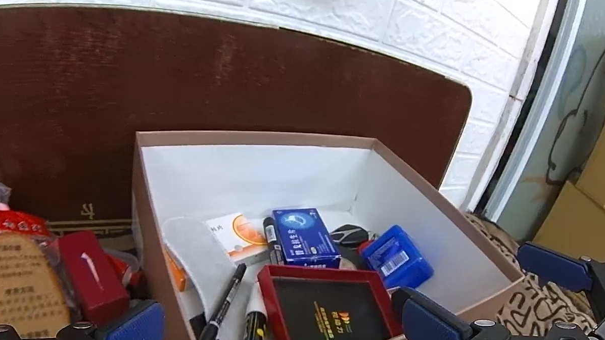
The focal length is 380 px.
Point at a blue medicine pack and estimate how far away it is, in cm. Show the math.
Location: (305, 237)
Opposite edges: (276, 239), (330, 237)
Size in the image = sqrt((330 - 276)^2 + (239 - 237)^2) = 54 px
Actual size ≈ 5.9 cm
Distance from the camera = focal length * actual size / size in the image = 380 * 5.9 / 54 = 41.5 cm
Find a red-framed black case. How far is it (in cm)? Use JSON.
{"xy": [328, 313], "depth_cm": 33.7}
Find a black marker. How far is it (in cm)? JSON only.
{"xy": [224, 305], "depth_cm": 31.0}
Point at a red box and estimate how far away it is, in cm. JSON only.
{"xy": [93, 273], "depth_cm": 25.7}
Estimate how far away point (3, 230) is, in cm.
24.7
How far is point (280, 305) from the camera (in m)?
0.314
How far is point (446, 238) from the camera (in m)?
0.390
